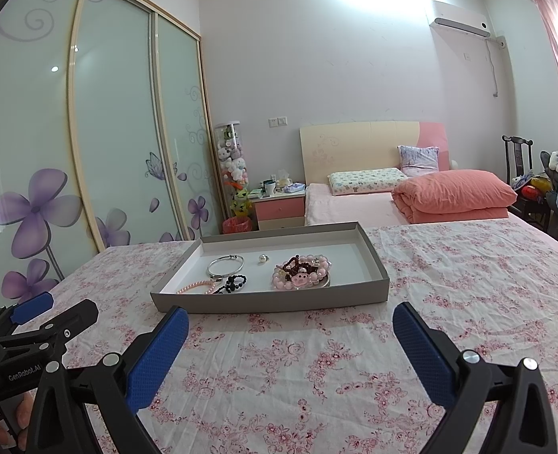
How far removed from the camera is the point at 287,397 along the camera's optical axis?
0.586ft

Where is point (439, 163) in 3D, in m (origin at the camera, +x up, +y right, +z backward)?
(0.636, 1.549, -1.969)

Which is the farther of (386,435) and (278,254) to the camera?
(278,254)

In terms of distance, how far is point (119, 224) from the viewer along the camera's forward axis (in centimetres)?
112.4

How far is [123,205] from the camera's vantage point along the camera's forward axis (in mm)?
1163

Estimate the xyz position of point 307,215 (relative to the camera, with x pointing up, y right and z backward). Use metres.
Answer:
(0.076, 0.187, -1.641)

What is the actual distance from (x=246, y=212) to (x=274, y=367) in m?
2.15

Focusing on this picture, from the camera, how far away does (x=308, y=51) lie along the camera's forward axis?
76.12 inches

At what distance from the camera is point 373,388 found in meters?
0.17

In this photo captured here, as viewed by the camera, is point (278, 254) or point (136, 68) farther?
point (136, 68)

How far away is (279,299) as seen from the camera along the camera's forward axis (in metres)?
0.28

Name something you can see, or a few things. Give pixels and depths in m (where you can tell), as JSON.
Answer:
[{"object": "pearl ring", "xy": [263, 258]}, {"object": "silver bangle", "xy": [225, 264]}, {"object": "shallow grey tray", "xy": [276, 301], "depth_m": 0.287}, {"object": "sliding wardrobe", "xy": [112, 136], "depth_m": 1.063}, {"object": "pink pearl bracelet", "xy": [197, 284]}, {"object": "pink floral cloth", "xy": [471, 295], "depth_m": 0.239}]

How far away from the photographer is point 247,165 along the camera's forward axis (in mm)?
2395

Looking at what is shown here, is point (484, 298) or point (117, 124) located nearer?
point (484, 298)

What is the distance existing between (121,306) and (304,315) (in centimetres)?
30.7

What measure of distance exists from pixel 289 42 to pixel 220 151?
4.266ft

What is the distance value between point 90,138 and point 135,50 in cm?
77.4

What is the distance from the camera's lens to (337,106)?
209.5cm
